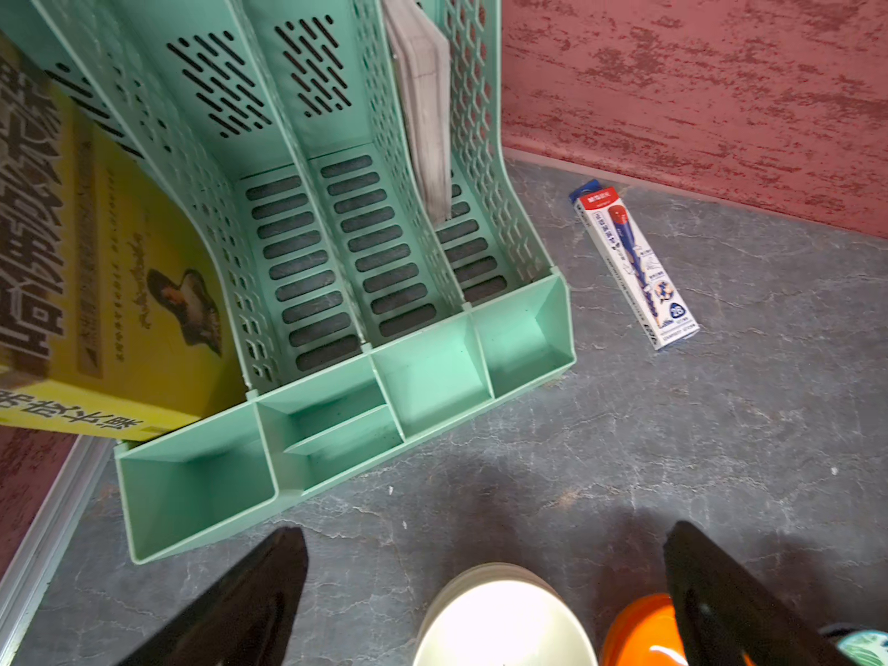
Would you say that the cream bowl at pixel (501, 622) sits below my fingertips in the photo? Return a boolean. True.
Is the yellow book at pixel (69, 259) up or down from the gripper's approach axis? Shift up.
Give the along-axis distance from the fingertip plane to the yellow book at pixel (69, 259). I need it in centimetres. 11.5 centimetres forward.
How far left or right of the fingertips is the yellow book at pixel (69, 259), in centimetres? About 20.2 centimetres to the left, I think.
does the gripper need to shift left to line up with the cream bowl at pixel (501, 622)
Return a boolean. False
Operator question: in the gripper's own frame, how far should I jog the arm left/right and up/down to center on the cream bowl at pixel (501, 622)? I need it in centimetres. Move the gripper 1.2 centimetres to the right and 19.8 centimetres down.
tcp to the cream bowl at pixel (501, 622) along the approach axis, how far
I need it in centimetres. 8.3 centimetres in the pointing direction.
